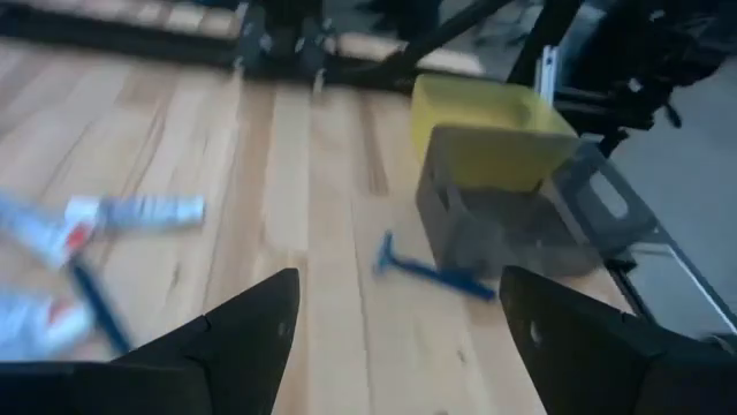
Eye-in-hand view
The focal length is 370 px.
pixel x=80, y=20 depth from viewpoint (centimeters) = 49.4
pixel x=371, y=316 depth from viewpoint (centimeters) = 30.6
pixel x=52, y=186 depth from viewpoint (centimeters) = 32.5
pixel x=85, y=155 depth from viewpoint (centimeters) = 35.7
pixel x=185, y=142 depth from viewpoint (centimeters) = 39.8
